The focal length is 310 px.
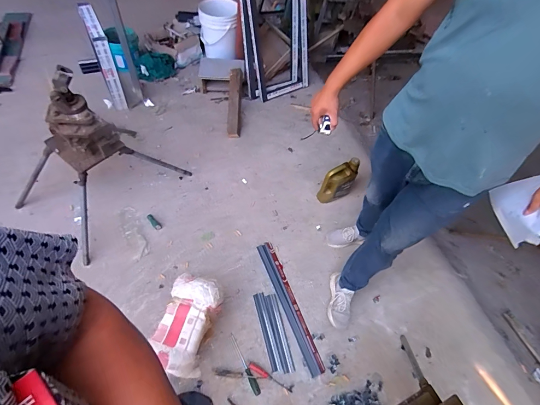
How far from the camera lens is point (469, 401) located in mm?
1262

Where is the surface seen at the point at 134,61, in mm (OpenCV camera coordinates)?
(-892, -931, 2015)

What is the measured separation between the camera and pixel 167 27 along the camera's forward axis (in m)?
2.240

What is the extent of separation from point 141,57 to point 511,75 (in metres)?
2.089

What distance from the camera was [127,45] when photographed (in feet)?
6.719

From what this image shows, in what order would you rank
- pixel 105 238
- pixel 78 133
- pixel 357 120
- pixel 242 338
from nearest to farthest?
pixel 78 133, pixel 242 338, pixel 105 238, pixel 357 120

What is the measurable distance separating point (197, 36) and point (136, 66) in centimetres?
48.9

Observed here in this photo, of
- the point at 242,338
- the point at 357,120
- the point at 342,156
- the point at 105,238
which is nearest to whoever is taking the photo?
the point at 242,338

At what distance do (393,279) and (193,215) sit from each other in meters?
1.052

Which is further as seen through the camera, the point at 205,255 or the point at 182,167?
the point at 182,167

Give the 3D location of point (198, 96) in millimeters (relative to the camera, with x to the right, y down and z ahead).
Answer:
(-486, -719, 2069)

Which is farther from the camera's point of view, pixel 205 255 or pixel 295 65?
pixel 295 65

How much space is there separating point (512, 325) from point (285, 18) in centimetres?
240.7

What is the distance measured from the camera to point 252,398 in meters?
1.222

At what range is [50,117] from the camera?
118.3cm

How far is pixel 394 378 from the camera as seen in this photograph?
129.0 centimetres

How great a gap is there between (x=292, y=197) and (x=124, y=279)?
93.8cm

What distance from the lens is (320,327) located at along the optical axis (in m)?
1.379

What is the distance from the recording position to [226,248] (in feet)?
5.047

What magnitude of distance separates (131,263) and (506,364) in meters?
1.720

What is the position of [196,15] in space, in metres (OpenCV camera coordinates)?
(-0.532, -1.355, 2.213)

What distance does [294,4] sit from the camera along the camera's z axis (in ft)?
6.272

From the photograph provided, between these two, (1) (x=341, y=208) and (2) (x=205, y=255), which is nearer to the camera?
(2) (x=205, y=255)
